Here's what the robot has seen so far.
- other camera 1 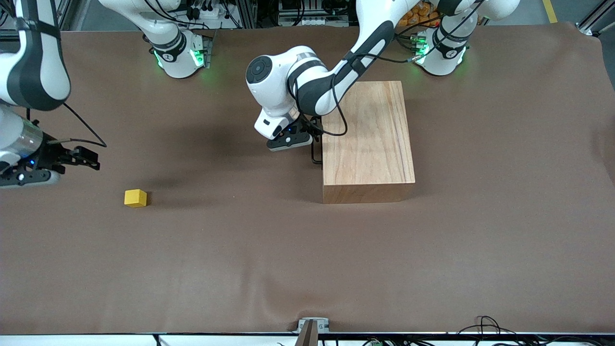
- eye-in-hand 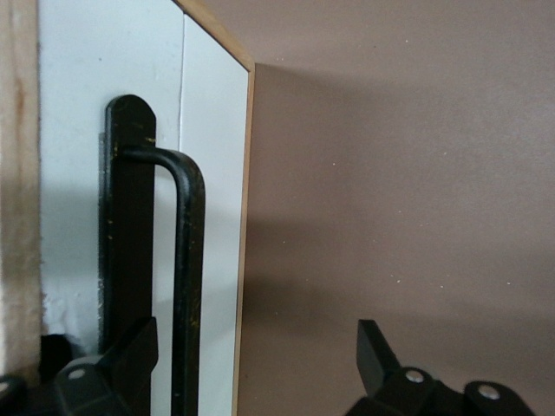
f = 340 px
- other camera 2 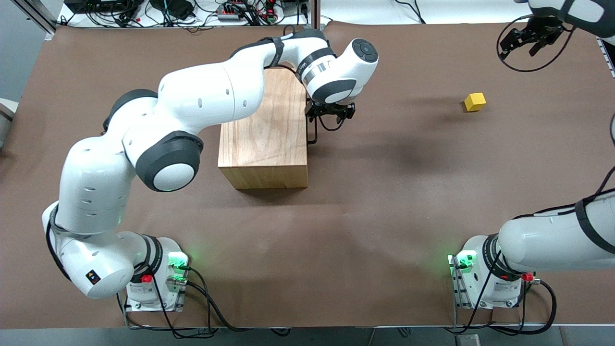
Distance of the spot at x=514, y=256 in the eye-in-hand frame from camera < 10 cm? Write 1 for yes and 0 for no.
0
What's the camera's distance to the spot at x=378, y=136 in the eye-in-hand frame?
Looks like 26.4 cm.
